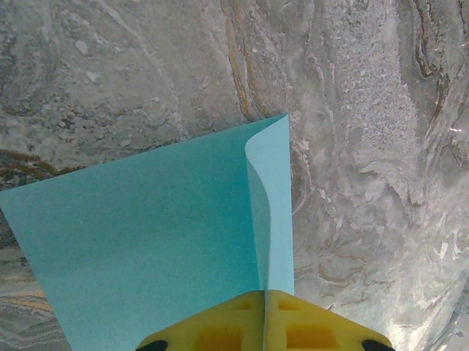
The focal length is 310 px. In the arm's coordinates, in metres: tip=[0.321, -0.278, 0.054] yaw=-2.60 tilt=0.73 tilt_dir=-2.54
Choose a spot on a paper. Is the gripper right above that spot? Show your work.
Paper: pixel (138, 241)
Spot straight below the gripper: (201, 257)
Gap right in the image ~ -0.021 m
Gap up in the image ~ 0.015 m
Image right, in the arm's axes = (cos(yaw), sin(yaw)) = (cos(-2.60), sin(-2.60)) = (-0.857, -0.516)
Image up, in the arm's axes = (-sin(yaw), cos(yaw)) = (0.516, -0.857)
Move = gap right * image right + gap up * image up = -0.021 * (-0.857, -0.516) + 0.015 * (0.516, -0.857) = (0.026, -0.002) m
Target = tip + move = (0.321, -0.278) + (0.026, -0.002) = (0.347, -0.280) m
Length of the move = sqrt(0.026**2 + (-0.002)**2) = 0.026 m
Lined up (within 0.02 m)? 0.026 >= 0.02, so no
